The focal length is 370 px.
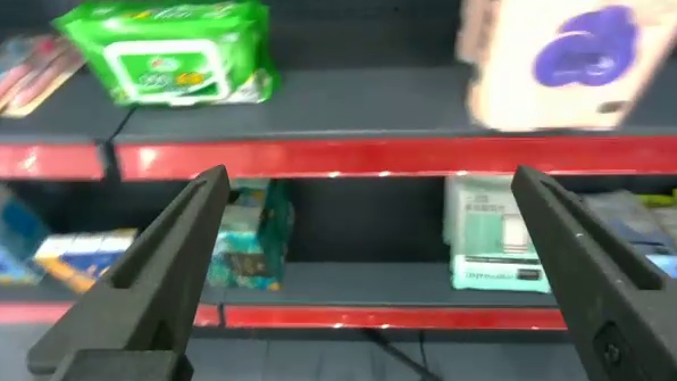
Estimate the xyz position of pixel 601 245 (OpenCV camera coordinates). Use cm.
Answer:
(6.4, 1.3, 8.9)

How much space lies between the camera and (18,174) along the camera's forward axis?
42.1 centimetres

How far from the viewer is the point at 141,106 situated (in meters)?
0.437

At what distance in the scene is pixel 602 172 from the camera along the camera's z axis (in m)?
0.382

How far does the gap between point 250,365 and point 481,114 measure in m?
0.834

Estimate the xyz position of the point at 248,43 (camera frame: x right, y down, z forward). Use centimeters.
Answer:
(-9.1, -14.8, 37.7)

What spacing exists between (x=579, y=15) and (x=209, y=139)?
35.4 centimetres

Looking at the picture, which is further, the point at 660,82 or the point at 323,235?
the point at 323,235

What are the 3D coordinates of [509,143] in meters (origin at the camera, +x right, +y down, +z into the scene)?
(0.173, -0.047, 0.373)

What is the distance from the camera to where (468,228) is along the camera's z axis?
681 millimetres

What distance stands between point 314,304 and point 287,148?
38.3cm

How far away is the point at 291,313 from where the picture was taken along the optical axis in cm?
67.9

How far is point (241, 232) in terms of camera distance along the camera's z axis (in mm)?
568

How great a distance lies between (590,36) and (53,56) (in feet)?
2.076

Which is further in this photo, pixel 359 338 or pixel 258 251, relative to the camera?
pixel 359 338

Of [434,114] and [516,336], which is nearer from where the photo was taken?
[434,114]

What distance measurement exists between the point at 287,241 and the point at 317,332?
0.372 meters

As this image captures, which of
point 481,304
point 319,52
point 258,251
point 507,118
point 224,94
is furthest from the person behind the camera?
point 481,304

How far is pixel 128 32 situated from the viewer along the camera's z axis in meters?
0.368

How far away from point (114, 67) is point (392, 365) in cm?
86.2

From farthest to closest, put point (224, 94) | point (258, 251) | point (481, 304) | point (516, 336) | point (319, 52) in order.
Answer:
point (516, 336), point (481, 304), point (258, 251), point (319, 52), point (224, 94)

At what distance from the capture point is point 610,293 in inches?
3.03

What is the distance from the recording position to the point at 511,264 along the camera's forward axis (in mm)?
668
